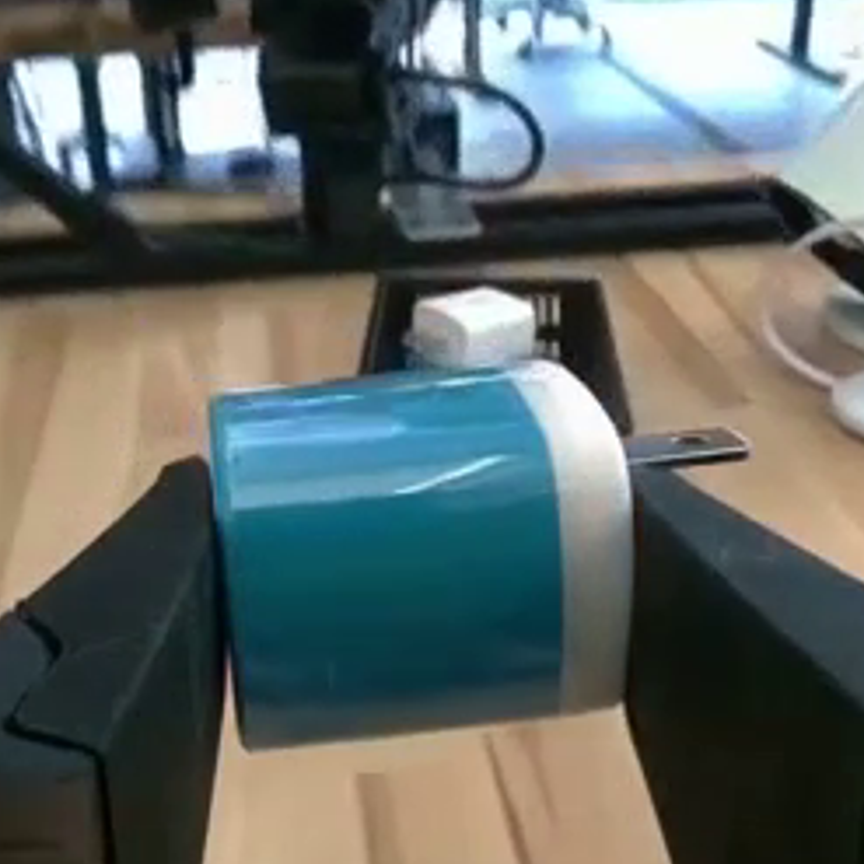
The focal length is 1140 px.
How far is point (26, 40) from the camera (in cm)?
160.9
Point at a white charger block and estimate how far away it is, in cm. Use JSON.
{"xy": [470, 323], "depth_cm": 51.9}
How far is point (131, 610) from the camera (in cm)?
7.4
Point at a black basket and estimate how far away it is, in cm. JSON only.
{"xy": [564, 299], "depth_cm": 57.6}
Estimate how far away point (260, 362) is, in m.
0.63
